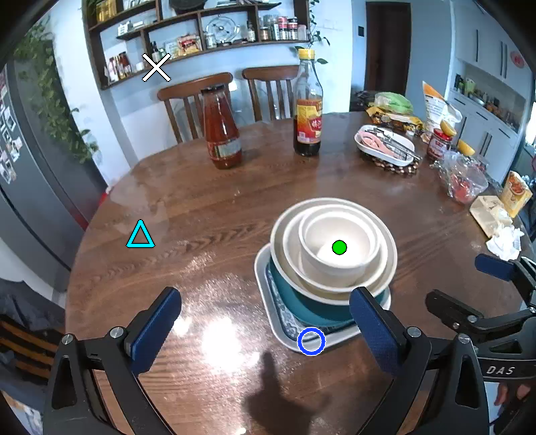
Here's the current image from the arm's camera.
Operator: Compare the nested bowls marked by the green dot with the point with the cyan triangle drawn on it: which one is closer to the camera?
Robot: nested bowls marked by the green dot
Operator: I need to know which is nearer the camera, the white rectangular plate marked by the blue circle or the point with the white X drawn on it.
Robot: white rectangular plate marked by the blue circle
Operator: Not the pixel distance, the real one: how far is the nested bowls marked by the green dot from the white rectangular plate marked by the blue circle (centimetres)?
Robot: 11.0
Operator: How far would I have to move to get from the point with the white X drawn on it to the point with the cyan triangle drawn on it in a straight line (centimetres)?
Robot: 108.8
